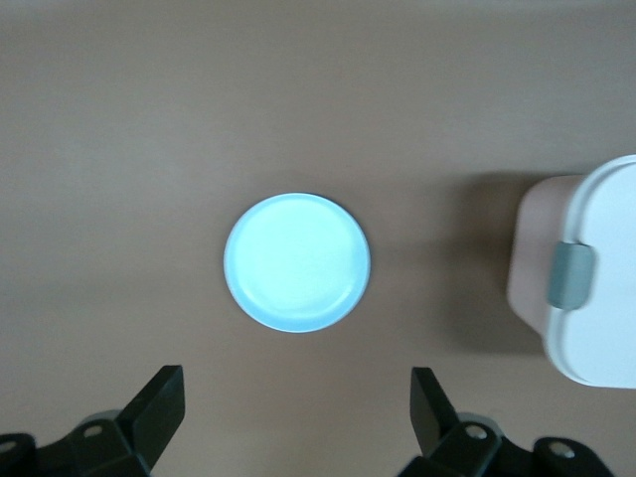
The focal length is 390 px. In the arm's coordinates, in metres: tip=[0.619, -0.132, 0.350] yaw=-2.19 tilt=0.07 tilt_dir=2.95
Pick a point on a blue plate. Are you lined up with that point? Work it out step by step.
Blue plate: pixel (295, 261)
Spot straight below the gripper: (306, 251)
Offset right in the picture ≈ -0.015 m
Offset up in the picture ≈ -0.014 m
Picture right, in the arm's axes = (cos(yaw), sin(yaw)) = (cos(-2.19), sin(-2.19)) = (-0.580, -0.814)
Picture up, in the arm's axes = (-sin(yaw), cos(yaw)) = (0.814, -0.580)
Move = offset right · picture right + offset up · picture up = -0.015 · (-0.580, -0.814) + (-0.014) · (0.814, -0.580) = (-0.003, 0.020) m
Target = tip + move = (0.619, -0.132) + (-0.003, 0.020) = (0.616, -0.112) m
Distance to move = √((-0.003)² + 0.020²) = 0.02022 m
Lined up (within 0.02 m)? 0.02022 ≥ 0.02, so no
